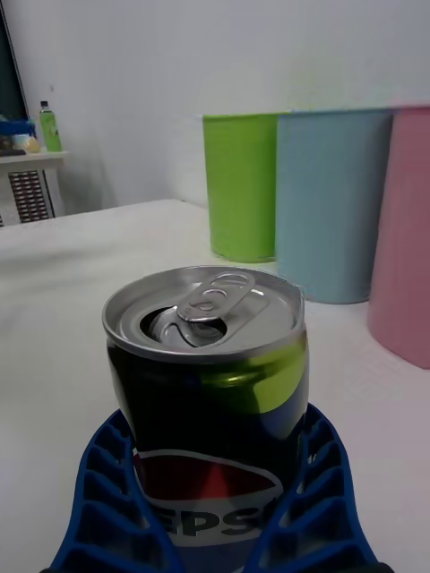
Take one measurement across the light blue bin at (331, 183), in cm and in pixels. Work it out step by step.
Real span ≈ 21.5 cm
Opposite edges: (329, 302), (335, 112)
Span in the image = √((335 - 329)² + (302 - 112)²) = 190 px
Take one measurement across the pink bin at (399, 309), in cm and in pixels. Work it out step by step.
Real span ≈ 21.9 cm
Opposite edges: (399, 113), (399, 354)
Span in the image = 354 - 113 = 241 px
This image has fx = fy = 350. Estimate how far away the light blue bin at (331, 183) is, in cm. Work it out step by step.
Depth = focal length × real span / span in the image = 350 × 21.5 / 190 = 39.6 cm
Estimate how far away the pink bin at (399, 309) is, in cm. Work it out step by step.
Depth = focal length × real span / span in the image = 350 × 21.9 / 241 = 31.8 cm
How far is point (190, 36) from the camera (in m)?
0.784
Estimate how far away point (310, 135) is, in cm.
37.1
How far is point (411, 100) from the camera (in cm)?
43.4
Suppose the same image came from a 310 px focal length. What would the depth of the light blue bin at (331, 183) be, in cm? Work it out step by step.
Depth = focal length × real span / span in the image = 310 × 21.5 / 190 = 35.1 cm
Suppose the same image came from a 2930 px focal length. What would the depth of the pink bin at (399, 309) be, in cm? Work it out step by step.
Depth = focal length × real span / span in the image = 2930 × 21.9 / 241 = 266.3 cm
